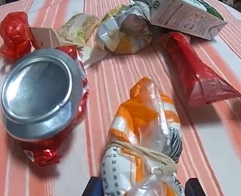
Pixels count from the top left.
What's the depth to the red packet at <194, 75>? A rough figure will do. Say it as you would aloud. One hundred fifty-five millimetres.
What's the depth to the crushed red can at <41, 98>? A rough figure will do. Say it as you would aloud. One hundred twenty-two millimetres.
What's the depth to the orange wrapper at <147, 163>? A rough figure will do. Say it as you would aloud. One hundred seven millimetres.
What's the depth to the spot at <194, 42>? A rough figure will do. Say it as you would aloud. Two hundred fifty-five millimetres.
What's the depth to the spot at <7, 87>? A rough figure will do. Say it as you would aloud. One hundred twenty-five millimetres.
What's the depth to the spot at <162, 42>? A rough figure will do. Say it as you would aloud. Two hundred thirty millimetres.
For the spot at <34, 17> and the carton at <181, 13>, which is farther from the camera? The spot at <34, 17>.
